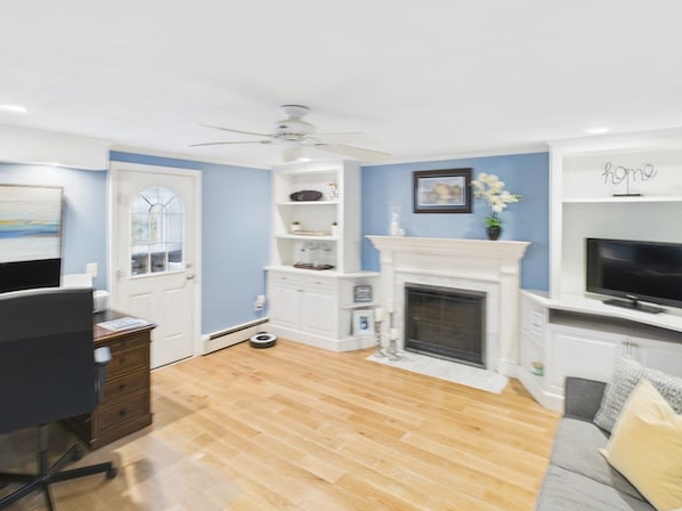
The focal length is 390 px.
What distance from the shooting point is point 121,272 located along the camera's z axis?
149 inches

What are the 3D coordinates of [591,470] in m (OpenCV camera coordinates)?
(1.13, 0.97, 1.71)

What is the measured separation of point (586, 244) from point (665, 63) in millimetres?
2004

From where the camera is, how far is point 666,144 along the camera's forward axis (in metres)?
2.85

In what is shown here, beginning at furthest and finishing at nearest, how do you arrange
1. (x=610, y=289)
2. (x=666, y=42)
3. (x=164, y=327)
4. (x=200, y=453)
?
(x=164, y=327) → (x=610, y=289) → (x=200, y=453) → (x=666, y=42)

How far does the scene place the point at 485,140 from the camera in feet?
11.1

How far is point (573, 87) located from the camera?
1957mm

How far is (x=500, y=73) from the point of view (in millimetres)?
1795

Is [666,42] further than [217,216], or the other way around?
[217,216]

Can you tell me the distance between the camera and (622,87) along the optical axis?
1.94m

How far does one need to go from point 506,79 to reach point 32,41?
2051 mm

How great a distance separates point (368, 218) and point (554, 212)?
7.00 ft

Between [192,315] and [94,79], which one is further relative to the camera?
[192,315]

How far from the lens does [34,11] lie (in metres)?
1.32

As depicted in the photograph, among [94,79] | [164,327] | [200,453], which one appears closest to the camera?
[94,79]

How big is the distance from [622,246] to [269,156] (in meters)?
3.49

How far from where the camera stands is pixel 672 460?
146 centimetres

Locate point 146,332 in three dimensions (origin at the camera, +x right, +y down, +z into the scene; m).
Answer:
(-1.45, 0.57, 2.89)

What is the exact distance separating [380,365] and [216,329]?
203 centimetres

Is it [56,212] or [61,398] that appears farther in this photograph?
[56,212]

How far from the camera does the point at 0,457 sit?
2.55 m

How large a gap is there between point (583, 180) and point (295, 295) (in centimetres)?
338

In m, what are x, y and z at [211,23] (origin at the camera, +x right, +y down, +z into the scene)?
(-0.45, -0.81, 1.36)
